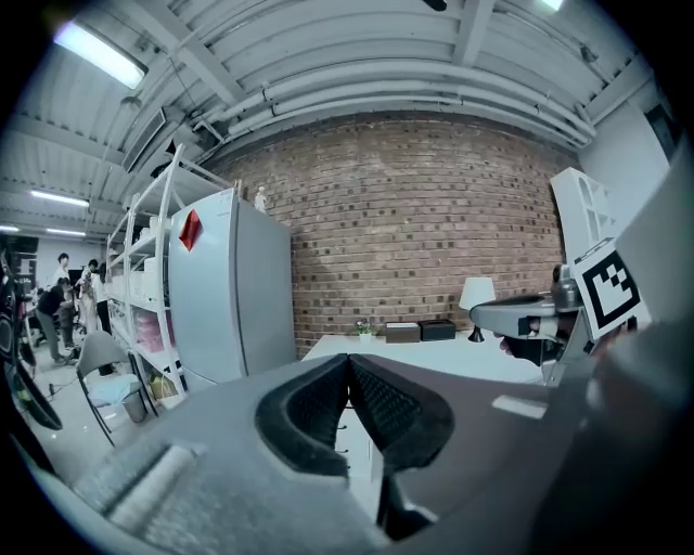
> For this image, determine the depth of the spot at pixel 262,317.
A) 747 millimeters B) 298 millimeters C) 472 millimeters D) 1181 millimeters
A
> How far back from the lens is the spot at pixel 396,318?
A) 562 millimeters B) 167 millimeters C) 1030 millimeters D) 307 millimeters
C
> Straight-line distance, the spot at pixel 492,237 to the spot at pixel 262,317?
A) 12751 millimeters B) 3085 millimeters C) 1518 millimeters D) 6272 millimeters
C
> How far off is the spot at pixel 300,246 from the spot at pixel 396,318?
A) 165 millimeters B) 281 millimeters C) 481 millimeters D) 822 millimeters
D
> How far apart, point to point, are the spot at pixel 337,155 and the spot at pixel 365,295?
A) 2118 millimeters B) 1075 millimeters
B
> How far is the spot at pixel 300,246 from where the picture was taken?
A) 1142 millimeters B) 1700 millimeters
A
> So how far away from us is the spot at pixel 365,295 in this picture?
A) 265 millimeters B) 1063 millimeters C) 531 millimeters
B
> Work out how far the spot at pixel 337,155 is from the camera's viewpoint.
A) 666 millimeters B) 1106 millimeters
B
